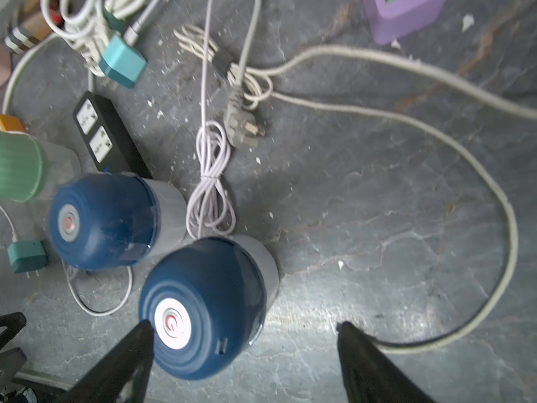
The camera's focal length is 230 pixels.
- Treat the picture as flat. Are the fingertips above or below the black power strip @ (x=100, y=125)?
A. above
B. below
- B
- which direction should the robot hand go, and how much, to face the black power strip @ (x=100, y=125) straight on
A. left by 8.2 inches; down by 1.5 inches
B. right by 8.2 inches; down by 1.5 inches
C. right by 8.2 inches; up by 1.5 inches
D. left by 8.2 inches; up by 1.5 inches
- D
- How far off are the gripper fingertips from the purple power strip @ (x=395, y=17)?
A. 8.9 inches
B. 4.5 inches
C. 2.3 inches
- A
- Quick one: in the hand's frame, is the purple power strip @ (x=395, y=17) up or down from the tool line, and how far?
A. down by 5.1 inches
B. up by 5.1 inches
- B
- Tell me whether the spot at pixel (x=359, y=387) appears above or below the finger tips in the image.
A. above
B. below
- B
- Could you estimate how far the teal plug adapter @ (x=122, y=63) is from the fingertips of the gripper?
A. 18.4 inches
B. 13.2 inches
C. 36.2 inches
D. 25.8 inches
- B
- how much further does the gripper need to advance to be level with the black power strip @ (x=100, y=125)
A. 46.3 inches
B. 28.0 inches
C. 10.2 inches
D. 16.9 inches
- C
